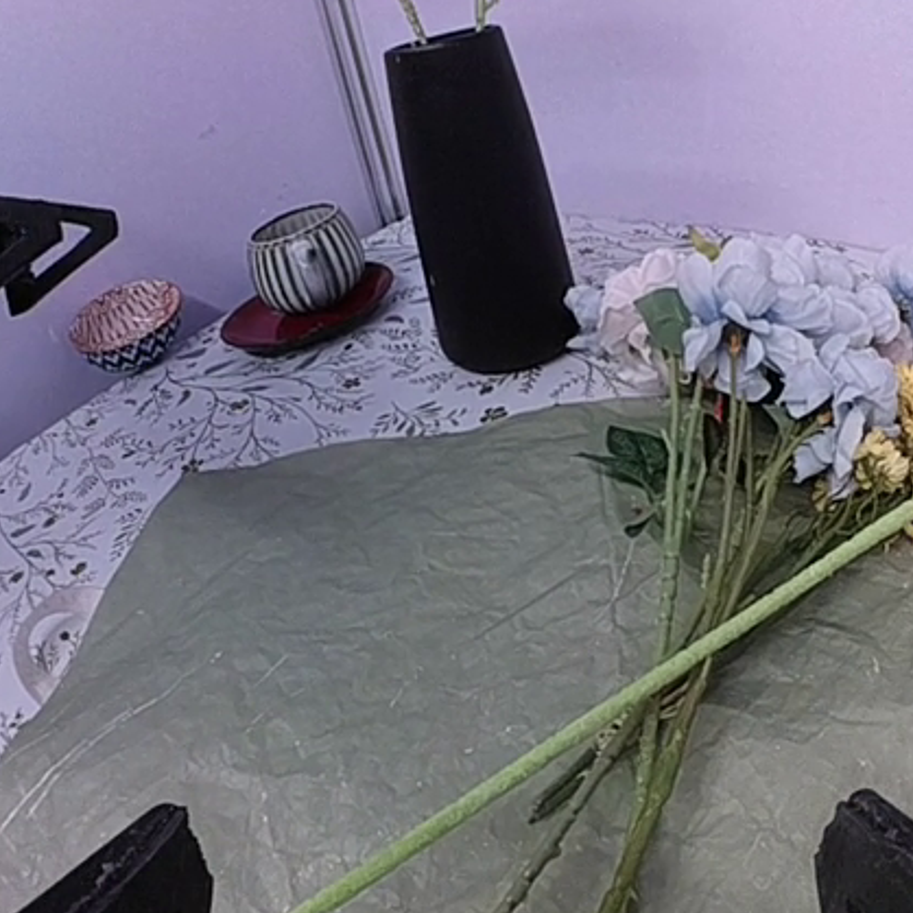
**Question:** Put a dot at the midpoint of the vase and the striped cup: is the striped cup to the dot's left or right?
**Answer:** left

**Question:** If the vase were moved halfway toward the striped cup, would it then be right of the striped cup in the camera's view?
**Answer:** yes

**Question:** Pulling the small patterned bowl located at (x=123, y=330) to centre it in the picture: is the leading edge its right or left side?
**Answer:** right

